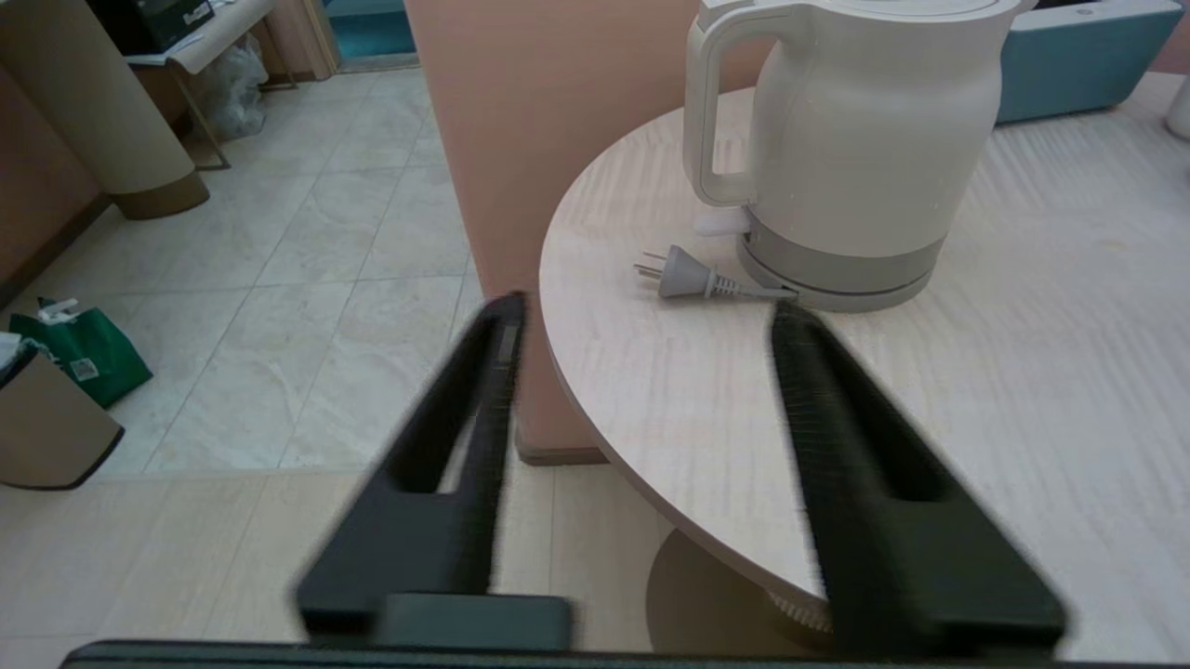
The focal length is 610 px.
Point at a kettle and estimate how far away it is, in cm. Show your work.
Location: (855, 158)
Edge pixels: (684, 110), (970, 177)
Size in pixels = √((970 - 684)² + (177 - 110)²) = 294 px
Physical size ≈ 17.7 cm
Depth = focal length × physical size / size in pixels = 610 × 17.7 / 294 = 36.7 cm
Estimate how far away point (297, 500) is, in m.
1.21
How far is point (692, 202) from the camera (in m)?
0.52
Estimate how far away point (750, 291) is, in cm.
42.5
